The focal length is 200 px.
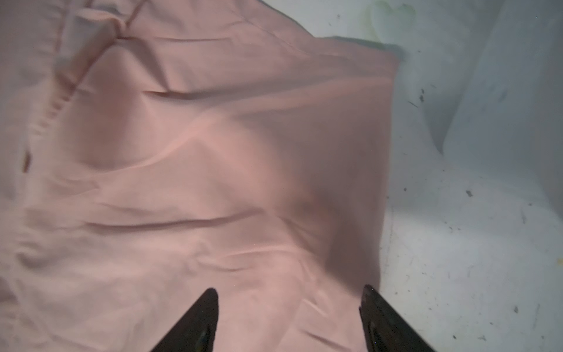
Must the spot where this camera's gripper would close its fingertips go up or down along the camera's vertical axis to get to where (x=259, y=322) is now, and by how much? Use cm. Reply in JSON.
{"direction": "down", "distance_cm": 5.6}

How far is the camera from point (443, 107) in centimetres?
15.2

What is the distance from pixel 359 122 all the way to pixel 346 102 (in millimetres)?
18

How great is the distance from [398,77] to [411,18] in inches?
1.72

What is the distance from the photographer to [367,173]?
15.8 centimetres

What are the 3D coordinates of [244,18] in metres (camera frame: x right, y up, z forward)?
(-0.033, 0.122, 0.157)

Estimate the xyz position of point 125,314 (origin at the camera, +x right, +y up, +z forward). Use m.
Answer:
(-0.134, -0.103, 0.165)

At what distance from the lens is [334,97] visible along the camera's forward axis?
0.156 metres

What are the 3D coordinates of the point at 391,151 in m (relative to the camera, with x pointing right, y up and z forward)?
(0.083, 0.022, 0.156)

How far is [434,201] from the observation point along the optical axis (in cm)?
15.5

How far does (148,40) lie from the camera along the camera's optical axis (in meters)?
0.156

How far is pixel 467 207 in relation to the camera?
0.502ft

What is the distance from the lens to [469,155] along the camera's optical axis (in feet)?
0.491

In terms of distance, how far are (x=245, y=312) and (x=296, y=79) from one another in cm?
17.8

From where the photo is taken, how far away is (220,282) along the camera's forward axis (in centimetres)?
16.0

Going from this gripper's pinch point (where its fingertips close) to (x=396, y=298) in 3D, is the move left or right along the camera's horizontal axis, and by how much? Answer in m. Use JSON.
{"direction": "right", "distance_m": 0.089}

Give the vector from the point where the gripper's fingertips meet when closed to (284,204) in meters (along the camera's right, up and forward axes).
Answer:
(0.000, 0.034, 0.063)

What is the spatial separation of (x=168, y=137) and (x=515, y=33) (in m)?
0.269

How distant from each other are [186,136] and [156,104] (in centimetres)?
3.2

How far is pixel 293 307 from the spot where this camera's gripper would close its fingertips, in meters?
0.080

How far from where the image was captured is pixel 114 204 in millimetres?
160

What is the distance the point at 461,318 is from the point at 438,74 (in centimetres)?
17.8
